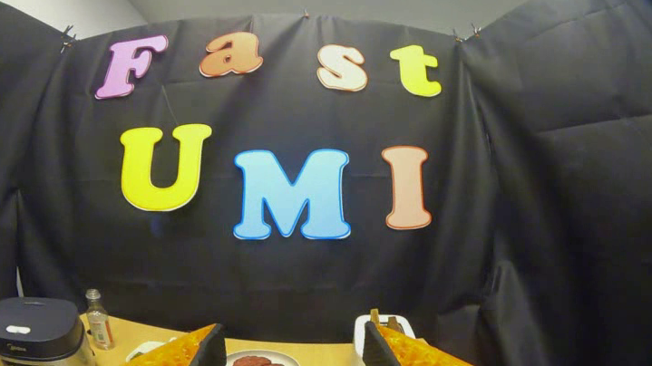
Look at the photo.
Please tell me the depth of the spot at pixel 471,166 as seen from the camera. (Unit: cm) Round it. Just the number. 97
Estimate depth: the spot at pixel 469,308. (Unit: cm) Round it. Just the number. 84
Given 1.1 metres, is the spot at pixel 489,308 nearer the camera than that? yes
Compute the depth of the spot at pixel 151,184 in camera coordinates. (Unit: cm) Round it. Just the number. 80
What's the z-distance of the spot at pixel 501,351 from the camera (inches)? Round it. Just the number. 24
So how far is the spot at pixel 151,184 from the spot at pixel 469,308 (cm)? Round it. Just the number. 117
